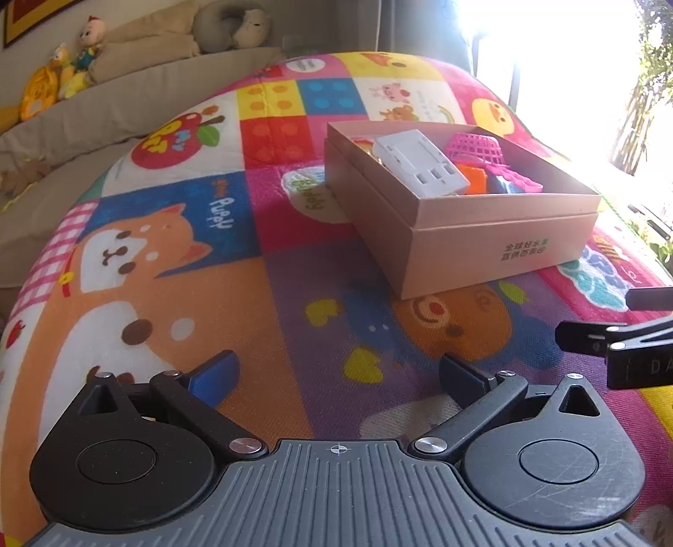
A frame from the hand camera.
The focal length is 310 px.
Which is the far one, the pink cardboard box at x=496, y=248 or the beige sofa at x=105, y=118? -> the beige sofa
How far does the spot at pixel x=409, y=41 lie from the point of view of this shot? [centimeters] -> 85.2 cm
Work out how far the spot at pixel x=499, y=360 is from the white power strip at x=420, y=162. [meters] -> 0.164 m
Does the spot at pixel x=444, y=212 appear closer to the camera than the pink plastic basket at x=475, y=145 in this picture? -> yes
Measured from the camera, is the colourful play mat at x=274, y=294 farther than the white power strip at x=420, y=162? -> no
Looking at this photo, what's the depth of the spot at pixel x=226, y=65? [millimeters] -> 904 mm
